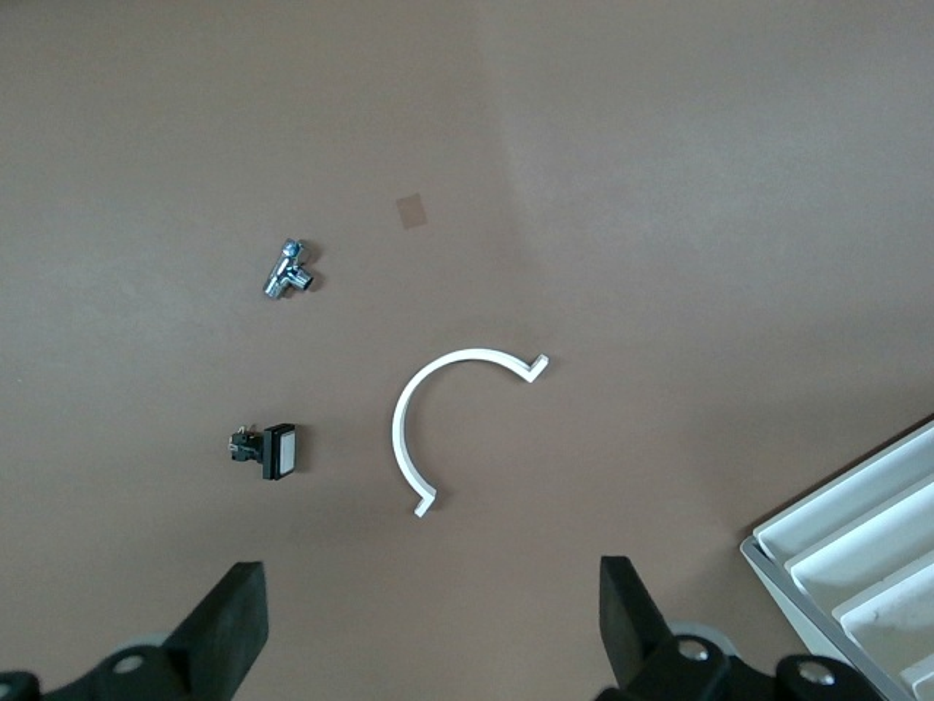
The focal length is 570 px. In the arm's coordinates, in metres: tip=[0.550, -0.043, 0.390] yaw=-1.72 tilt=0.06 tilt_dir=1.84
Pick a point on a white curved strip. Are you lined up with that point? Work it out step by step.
White curved strip: at (475, 354)
Going straight down, the gripper lands at: (482, 375)
Error right in the picture ≈ -0.006 m
Error up in the picture ≈ 0.023 m
Picture right, in the arm's axes = (cos(yaw), sin(yaw)) = (cos(-1.72), sin(-1.72)) = (-0.149, -0.989)
Picture up, in the arm's axes = (-sin(yaw), cos(yaw)) = (0.989, -0.149)
Move = error right · picture right + error up · picture up = -0.006 · (-0.149, -0.989) + 0.023 · (0.989, -0.149) = (0.024, 0.003) m
Target = tip + move = (0.550, -0.043) + (0.024, 0.003) = (0.574, -0.040) m
Length of the move = √(0.024² + 0.003²) = 0.024 m
Lined up (within 0.02 m)? 0.024 ≥ 0.02, so no
